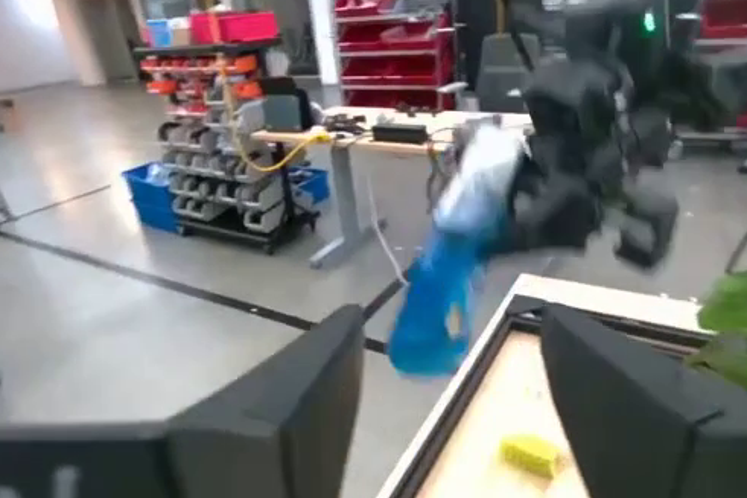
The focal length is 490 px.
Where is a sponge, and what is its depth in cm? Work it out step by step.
Pixel: (531, 453)
Edge pixels: (500, 443), (558, 462)
Size in the image = √((558 - 500)² + (462 - 443)²) = 61 px
True size ≈ 6.8 cm
Depth = focal length · true size / size in the image = 490 · 6.8 / 61 = 54.6 cm
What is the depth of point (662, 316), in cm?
81.3
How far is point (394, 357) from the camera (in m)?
0.327
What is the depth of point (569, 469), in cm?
57.6
